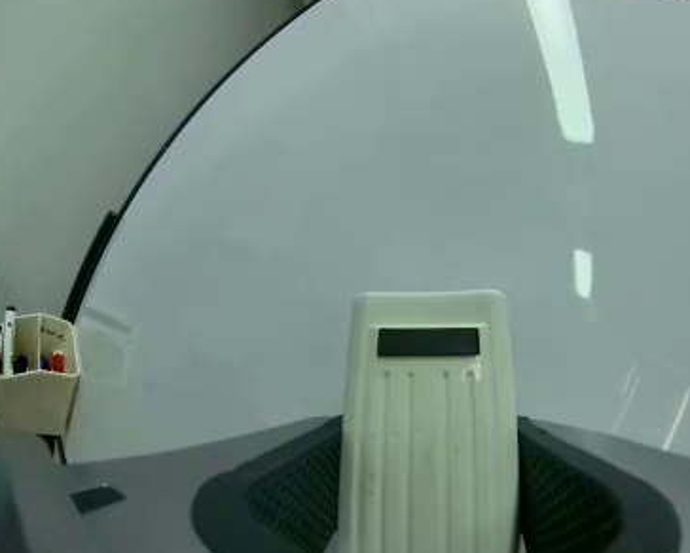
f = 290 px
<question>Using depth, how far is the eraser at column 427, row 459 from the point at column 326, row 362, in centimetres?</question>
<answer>7.5 centimetres</answer>
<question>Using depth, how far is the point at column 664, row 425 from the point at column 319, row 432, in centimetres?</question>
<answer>13.5 centimetres</answer>
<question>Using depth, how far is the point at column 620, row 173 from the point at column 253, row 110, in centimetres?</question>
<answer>33.0 centimetres</answer>
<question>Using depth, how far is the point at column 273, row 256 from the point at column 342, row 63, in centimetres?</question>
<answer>20.7 centimetres</answer>
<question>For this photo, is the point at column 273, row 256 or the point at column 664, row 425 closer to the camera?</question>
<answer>the point at column 664, row 425</answer>
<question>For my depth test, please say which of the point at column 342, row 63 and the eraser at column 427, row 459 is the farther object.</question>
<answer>the point at column 342, row 63</answer>
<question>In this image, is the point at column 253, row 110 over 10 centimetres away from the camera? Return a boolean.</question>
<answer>true</answer>
